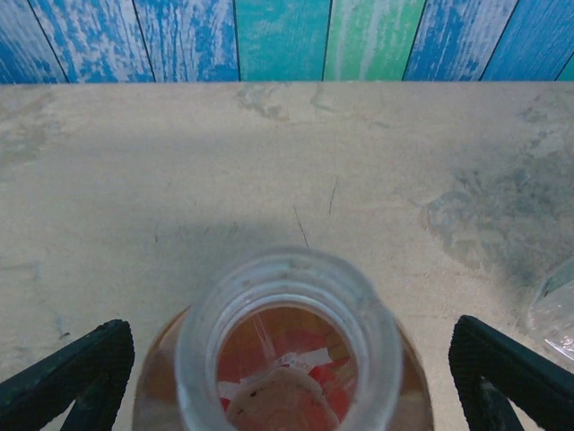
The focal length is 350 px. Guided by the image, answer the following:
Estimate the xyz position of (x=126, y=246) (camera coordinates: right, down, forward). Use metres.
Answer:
(-0.119, 0.022, 0.254)

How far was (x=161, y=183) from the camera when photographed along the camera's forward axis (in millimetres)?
291

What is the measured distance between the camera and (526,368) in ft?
0.220

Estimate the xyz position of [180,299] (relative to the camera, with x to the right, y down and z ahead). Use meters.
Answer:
(-0.072, 0.055, 0.232)

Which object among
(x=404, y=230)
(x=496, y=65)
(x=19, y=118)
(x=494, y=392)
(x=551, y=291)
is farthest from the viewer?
(x=496, y=65)

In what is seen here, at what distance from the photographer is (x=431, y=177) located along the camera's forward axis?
1.002 feet

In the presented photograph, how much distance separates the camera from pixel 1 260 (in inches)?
9.61

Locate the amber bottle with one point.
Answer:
(287, 359)

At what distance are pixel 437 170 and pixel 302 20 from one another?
0.201m

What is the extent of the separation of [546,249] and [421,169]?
11.3 cm

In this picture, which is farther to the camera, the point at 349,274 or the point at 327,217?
the point at 327,217

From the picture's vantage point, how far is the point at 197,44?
0.365 meters

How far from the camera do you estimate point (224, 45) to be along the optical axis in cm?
36.8

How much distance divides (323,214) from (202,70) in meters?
0.230

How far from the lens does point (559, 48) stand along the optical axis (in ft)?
1.279

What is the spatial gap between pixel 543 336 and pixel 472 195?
118 mm

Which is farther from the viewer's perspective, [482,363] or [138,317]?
[138,317]

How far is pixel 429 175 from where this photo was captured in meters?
0.306
